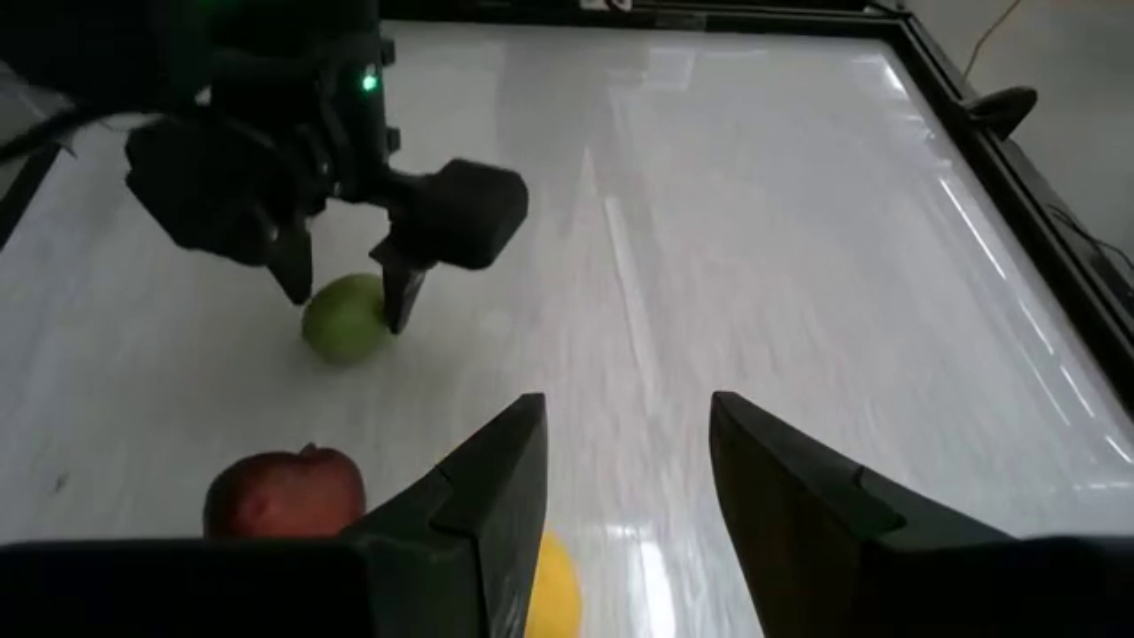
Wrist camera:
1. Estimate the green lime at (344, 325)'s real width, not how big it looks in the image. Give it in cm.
Approximately 4.5 cm
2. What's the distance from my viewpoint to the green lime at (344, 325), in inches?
Approximately 12.6 in
